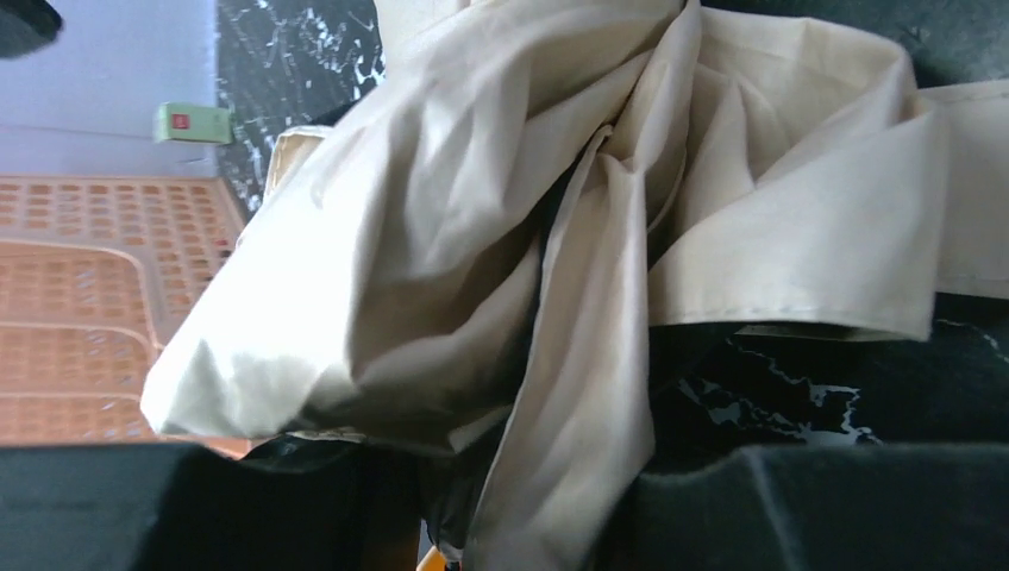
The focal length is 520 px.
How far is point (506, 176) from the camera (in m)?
0.07
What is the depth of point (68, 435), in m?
0.51
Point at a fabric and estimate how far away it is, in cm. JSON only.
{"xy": [747, 131], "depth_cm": 9.2}
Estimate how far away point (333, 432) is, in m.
0.07
